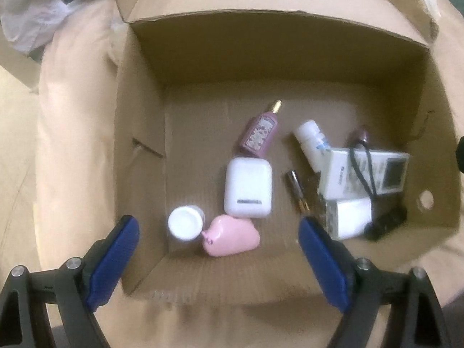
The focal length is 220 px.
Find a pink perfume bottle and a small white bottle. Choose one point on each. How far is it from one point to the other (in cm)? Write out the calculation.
Pink perfume bottle: pixel (256, 140), depth: about 20.4 cm
Small white bottle: pixel (312, 140), depth: about 19.3 cm
Offset in the image plane: about 5.2 cm
Depth offset = 20.4 - 19.3 = 1.1 cm
Straight-line distance = sqrt(offset in the image plane^2 + depth offset^2) = sqrt(5.2^2 + 1.1^2) = 5.3 cm
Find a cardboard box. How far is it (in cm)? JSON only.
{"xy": [240, 19], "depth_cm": 13.3}
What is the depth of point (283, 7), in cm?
12.6
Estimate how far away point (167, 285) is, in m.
0.124
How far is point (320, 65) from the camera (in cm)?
19.3
